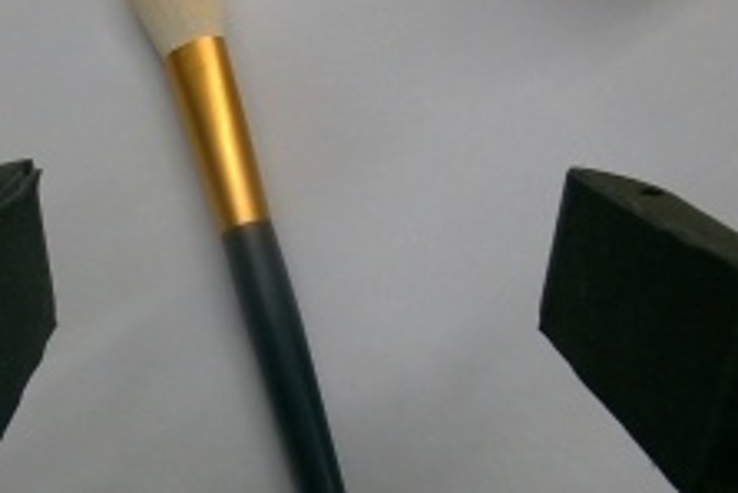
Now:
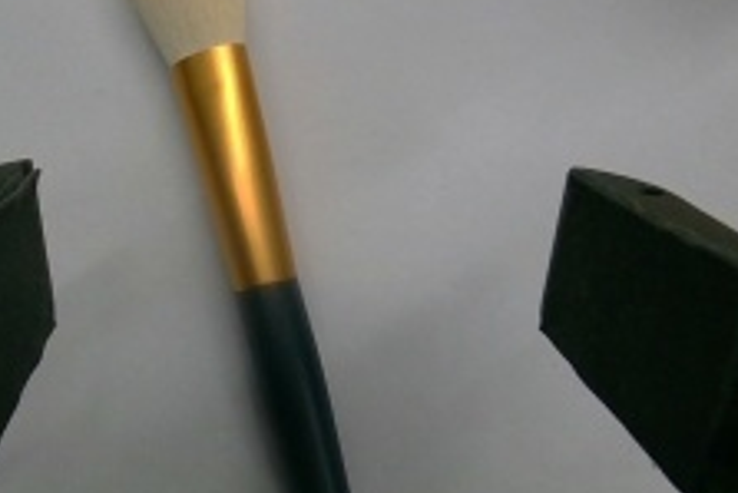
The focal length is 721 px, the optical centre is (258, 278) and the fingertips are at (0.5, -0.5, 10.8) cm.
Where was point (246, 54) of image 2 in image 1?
[226, 47]
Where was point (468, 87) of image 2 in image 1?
[416, 80]
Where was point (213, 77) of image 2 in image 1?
[199, 62]
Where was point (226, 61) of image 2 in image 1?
[210, 49]
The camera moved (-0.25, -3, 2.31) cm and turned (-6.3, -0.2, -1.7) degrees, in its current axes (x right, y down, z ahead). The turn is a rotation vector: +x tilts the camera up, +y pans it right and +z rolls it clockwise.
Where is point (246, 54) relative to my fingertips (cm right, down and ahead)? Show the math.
In image 1: (226, 47)
Lens distortion: small
Without the rotation = (226, 47) rotated by (6.3, 0.2, 1.7) degrees = (236, -45)
Disparity in y = -45 - 54 = -99 px
Pixels from centre = -45 - 278 = -323 px
Depth = (focal length * move down - pixels from centre * move ahead) / disparity = (721 * (-3) - (-323) * 2.31) / (-99) = (-2163 - (-746.13)) / (-99) = -1416.87 / (-99) = 14.3 cm
Right of the camera = (x - centre x) * depth / focal length = (246 - 258) * 14.3 / 721 = -0.2 cm
Down from the camera = (y - centre y) * depth / focal length = (54 - 278) * 14.3 / 721 = -4.4 cm
From the fingertips = (right, down, depth) - fingertips = (-0.2, -4.4, 14.3) - (0.5, -0.5, 10.8) = (-0.7, -3.9, 3.5) cm
Would closing now pinch that exact spot? no
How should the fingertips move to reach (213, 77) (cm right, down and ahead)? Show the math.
In image 1: (199, 62)
Lens distortion: small
Without the rotation = (199, 62) rotated by (6.3, 0.2, 1.7) degrees = (207, -29)
Disparity in y = -29 - 77 = -106 px
Pixels from centre = -29 - 278 = -307 px
Depth = (focal length * move down - pixels from centre * move ahead) / disparity = (721 * (-3) - (-307) * 2.31) / (-106) = (-2163 - (-709.17)) / (-106) = -1453.83 / (-106) = 13.7 cm
Right of the camera = (x - centre x) * depth / focal length = (213 - 258) * 13.7 / 721 = -0.9 cm
Down from the camera = (y - centre y) * depth / focal length = (77 - 278) * 13.7 / 721 = -3.8 cm
From the fingertips = (right, down, depth) - fingertips = (-0.9, -3.8, 13.7) - (0.5, -0.5, 10.8) = (-1.4, -3.3, 2.9) cm
Would closing now pinch that exact spot? no
